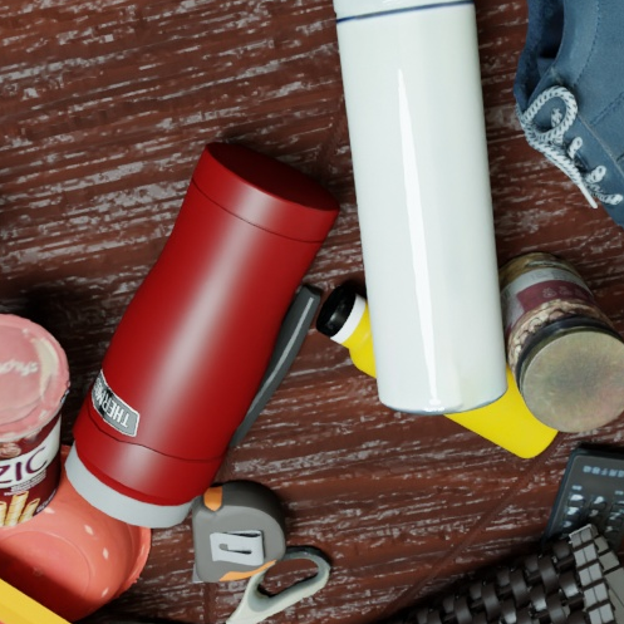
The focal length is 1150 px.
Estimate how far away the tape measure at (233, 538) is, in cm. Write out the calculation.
Edges: (237, 480), (237, 580)
Real span parallel to the image plane ≈ 6.1 cm
Span in pixels = 580 - 480 = 100 px
Distance from the camera = focal length * real span / span in pixels = 1150 * 6.1 / 100 = 70.2 cm
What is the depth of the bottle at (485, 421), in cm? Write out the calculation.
Edges: (322, 309), (554, 440)
Real span parallel to the image plane ≈ 14.8 cm
Span in pixels = sqrt((554 - 322)^2 + (440 - 309)^2) = 266 px
Distance from the camera = focal length * real span / span in pixels = 1150 * 14.8 / 266 = 64.0 cm
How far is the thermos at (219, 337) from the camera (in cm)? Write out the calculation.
Edges: (282, 161), (110, 517)
Real span parallel to the image plane ≈ 21.4 cm
Span in pixels = sqrt((282 - 110)^2 + (517 - 161)^2) = 395 px
Distance from the camera = focal length * real span / span in pixels = 1150 * 21.4 / 395 = 62.3 cm
